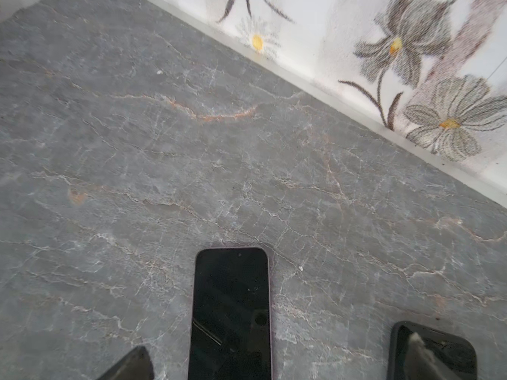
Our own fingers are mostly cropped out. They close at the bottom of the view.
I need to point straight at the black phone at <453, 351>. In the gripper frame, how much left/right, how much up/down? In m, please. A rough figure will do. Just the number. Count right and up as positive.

+0.16, -0.12

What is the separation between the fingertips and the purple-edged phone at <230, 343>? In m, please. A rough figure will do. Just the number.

0.14

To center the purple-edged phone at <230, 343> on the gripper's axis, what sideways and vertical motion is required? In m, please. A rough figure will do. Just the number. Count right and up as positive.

-0.04, -0.10

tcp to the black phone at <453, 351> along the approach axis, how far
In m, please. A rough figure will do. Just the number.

0.09

